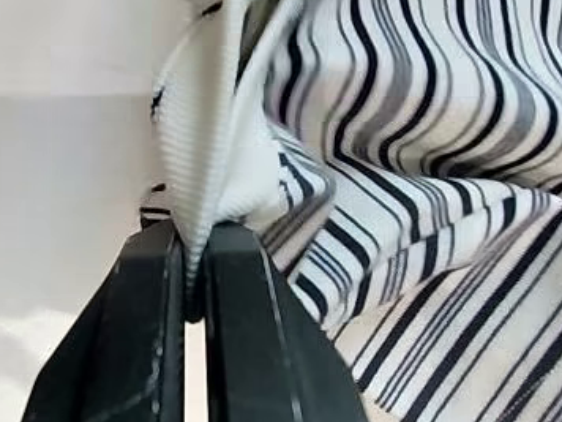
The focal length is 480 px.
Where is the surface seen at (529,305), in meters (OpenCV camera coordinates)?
(0.069, 0.027, 0.150)

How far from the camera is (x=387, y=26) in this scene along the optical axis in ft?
0.495

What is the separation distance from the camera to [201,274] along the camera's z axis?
80 millimetres

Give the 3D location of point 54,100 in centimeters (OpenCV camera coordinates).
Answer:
(-8.1, -4.0, 16.0)

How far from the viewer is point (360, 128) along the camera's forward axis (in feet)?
0.471

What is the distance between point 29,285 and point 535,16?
0.195 meters

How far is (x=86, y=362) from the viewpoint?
0.061 metres

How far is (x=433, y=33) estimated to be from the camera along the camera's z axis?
0.509 feet

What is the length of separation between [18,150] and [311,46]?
107 mm

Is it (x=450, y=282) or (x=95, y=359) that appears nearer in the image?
(x=95, y=359)

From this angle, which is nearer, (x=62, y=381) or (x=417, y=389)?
(x=62, y=381)

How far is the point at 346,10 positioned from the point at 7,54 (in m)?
0.116

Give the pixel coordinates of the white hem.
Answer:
[202,149]

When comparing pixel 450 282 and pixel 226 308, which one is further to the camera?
pixel 450 282

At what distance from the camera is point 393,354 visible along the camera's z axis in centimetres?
14.6

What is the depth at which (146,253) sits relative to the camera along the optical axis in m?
0.075

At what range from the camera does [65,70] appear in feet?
0.525
